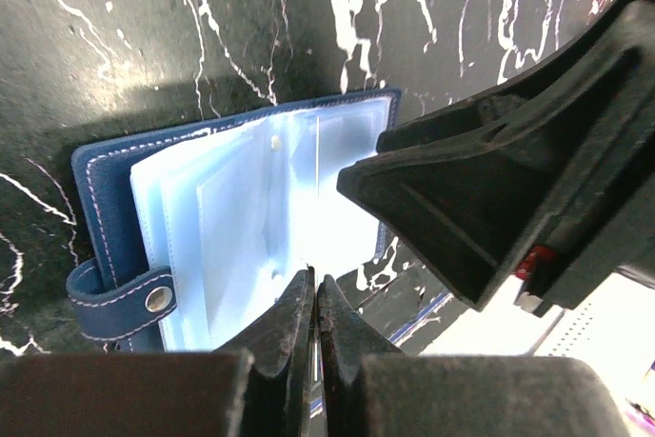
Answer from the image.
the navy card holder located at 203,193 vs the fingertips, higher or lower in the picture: Higher
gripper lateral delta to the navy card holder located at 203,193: Left: 3.9 centimetres
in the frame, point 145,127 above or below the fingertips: Above
